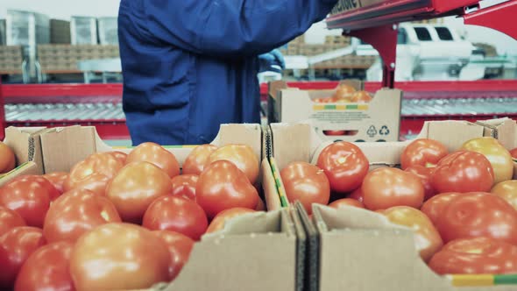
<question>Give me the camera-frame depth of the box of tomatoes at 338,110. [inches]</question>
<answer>76.6 in, roughly.</answer>
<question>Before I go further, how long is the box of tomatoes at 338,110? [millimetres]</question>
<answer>Estimated 380 mm.</answer>
